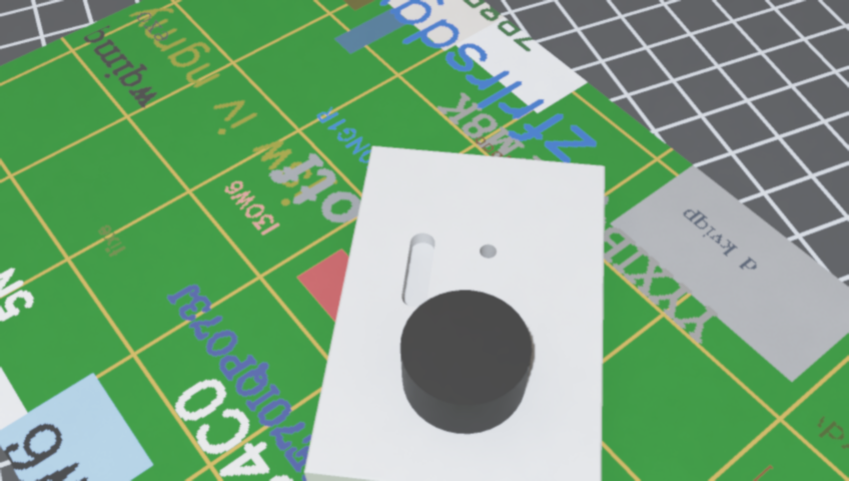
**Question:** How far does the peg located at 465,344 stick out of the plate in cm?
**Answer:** 2

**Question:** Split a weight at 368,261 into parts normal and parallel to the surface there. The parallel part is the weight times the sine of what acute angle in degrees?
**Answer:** 0

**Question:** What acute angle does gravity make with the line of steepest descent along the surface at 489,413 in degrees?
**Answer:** 0

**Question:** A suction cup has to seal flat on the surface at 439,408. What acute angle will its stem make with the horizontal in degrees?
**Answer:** 0

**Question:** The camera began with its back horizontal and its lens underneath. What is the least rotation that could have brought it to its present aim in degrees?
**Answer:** 36

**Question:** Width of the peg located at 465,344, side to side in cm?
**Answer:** 4

